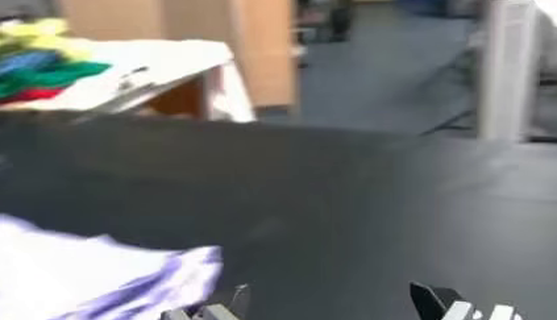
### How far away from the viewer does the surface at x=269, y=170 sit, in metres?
0.544 metres, roughly.

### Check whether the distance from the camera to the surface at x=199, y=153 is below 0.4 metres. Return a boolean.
false

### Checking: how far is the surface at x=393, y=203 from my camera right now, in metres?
Around 0.441 metres.

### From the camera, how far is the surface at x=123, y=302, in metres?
Around 0.354 metres.

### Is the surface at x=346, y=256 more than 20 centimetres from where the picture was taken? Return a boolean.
true

